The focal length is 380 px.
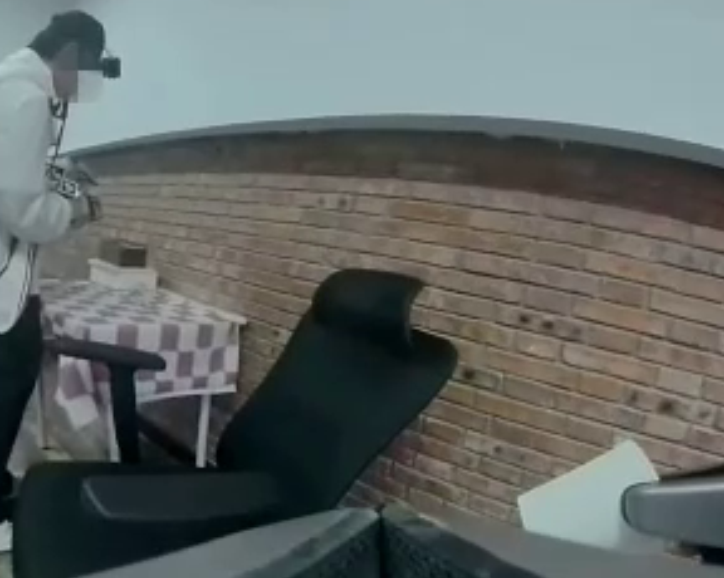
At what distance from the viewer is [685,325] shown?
0.73 meters

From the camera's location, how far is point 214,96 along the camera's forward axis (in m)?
1.33

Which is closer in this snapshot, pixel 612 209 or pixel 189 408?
pixel 612 209

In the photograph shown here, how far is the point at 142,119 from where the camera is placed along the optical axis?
5.216ft

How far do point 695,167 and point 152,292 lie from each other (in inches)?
72.60

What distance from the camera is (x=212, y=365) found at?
1221mm

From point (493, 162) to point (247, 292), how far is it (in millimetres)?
943

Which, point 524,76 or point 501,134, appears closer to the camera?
point 524,76

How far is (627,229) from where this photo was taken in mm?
806

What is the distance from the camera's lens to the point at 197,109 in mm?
1373

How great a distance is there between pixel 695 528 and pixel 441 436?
938 millimetres

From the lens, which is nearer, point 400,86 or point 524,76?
point 524,76

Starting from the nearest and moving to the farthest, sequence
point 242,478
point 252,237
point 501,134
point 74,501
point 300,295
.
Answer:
1. point 242,478
2. point 74,501
3. point 501,134
4. point 300,295
5. point 252,237

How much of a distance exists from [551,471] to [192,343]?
43.77 inches

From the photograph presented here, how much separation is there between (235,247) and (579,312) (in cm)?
118.3

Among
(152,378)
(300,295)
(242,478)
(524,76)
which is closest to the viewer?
(242,478)

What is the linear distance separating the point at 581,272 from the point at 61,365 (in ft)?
4.25

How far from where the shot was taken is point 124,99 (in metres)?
1.70

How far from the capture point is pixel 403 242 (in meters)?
1.09

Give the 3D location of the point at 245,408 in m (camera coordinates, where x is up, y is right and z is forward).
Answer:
(-0.312, -0.310, 0.949)

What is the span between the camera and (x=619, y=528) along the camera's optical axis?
16.0 centimetres

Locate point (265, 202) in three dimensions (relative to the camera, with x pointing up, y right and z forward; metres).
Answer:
(0.317, -0.350, 1.353)

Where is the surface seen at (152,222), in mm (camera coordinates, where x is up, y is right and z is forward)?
(332, -1011, 1710)
